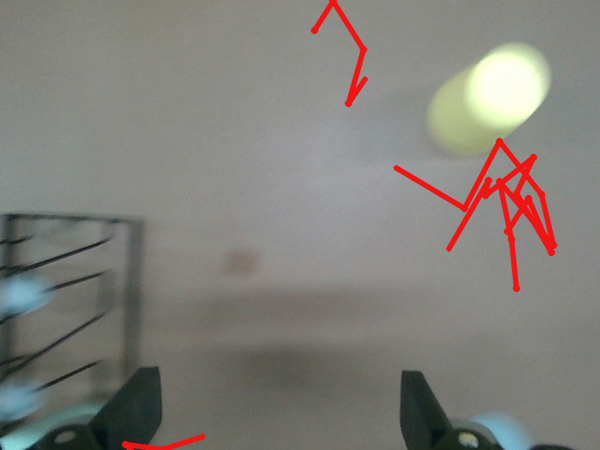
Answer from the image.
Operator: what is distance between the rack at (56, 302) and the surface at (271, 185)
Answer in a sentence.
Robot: The Euclidean distance from the rack at (56, 302) to the surface at (271, 185) measures 24.3 centimeters.
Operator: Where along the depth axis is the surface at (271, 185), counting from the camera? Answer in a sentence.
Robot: In this image, the depth of the surface at (271, 185) is roughly 39.3 centimeters.
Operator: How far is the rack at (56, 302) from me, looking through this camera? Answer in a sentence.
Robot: The rack at (56, 302) has a depth from the camera of 40.6 centimeters.
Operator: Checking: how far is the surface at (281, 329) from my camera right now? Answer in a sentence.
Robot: The depth of the surface at (281, 329) is 39.3 centimeters.
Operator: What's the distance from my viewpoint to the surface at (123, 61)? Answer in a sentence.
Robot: In camera coordinates, the surface at (123, 61) has a depth of 40.0 centimeters.
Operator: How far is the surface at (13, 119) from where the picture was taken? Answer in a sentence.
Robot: The depth of the surface at (13, 119) is 40.6 centimeters.
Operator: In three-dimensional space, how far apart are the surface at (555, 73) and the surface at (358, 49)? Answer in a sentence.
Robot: A string stretched from the surface at (555, 73) to the surface at (358, 49) would measure 18.6 centimeters.
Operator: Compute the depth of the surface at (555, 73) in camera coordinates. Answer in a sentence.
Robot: The distance from the camera to the surface at (555, 73) is 37.5 centimeters.
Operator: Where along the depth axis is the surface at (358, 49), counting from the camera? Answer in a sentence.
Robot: The surface at (358, 49) sits 38.6 centimeters from the camera.
